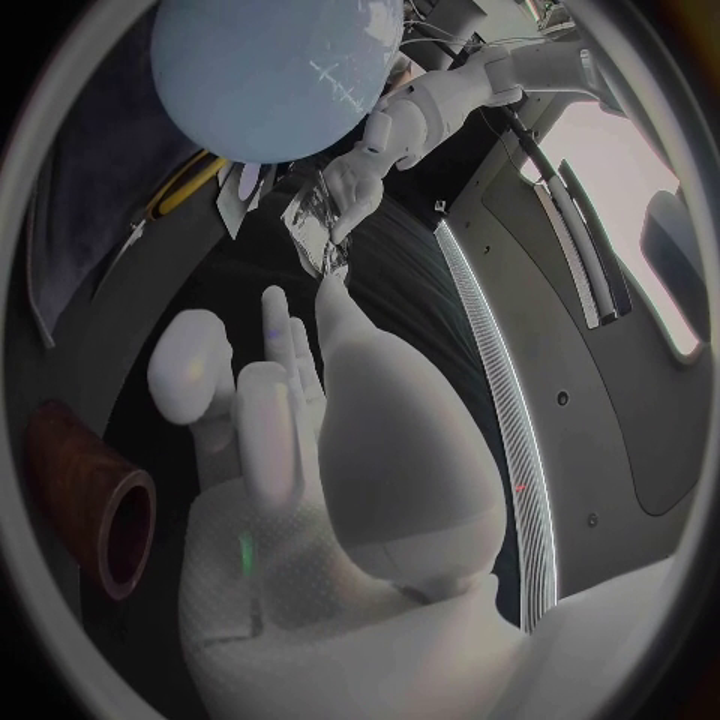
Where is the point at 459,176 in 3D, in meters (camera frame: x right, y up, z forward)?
(1.298, 1.812, 1.908)

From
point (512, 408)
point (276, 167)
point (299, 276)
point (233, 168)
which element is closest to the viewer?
point (233, 168)

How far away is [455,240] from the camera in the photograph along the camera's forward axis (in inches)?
78.72

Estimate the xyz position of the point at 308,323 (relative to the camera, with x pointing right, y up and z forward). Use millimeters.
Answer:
(-173, 109, 741)

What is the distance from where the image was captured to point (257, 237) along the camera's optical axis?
0.79 metres

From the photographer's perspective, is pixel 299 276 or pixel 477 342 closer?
pixel 299 276

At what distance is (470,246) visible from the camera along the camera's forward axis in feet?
5.98

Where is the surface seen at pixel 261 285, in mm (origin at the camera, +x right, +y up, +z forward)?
(-351, 224, 702)

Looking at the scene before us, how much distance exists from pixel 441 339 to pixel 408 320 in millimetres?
297

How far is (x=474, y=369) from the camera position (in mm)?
1350

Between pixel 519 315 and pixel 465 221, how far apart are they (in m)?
1.23

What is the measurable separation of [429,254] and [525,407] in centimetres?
140.8

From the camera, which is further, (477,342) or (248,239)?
(477,342)

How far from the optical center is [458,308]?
164.7 cm

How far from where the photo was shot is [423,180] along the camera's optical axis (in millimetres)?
1995

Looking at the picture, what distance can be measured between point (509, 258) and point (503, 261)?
0.06 m

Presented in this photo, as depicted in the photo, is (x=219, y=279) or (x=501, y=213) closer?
(x=219, y=279)

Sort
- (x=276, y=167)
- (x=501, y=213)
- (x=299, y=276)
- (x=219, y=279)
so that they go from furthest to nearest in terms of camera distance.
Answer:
(x=501, y=213)
(x=299, y=276)
(x=219, y=279)
(x=276, y=167)

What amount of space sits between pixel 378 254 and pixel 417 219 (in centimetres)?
145.3

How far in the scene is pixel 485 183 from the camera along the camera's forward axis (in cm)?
167.9

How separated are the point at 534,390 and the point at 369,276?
4.117 ft

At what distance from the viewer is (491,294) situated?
151.5cm

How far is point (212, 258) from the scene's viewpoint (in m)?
0.64
